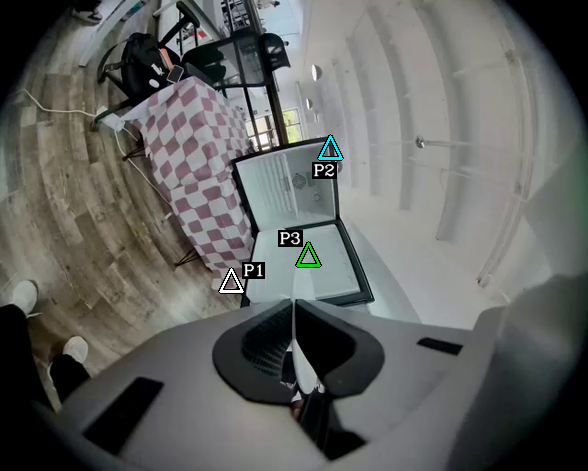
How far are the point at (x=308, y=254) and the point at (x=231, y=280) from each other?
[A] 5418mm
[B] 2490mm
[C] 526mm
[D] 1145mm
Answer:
[C] 526mm
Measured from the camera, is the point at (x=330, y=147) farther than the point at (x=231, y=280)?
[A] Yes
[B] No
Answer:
[B] No
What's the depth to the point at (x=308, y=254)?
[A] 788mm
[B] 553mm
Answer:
[B] 553mm
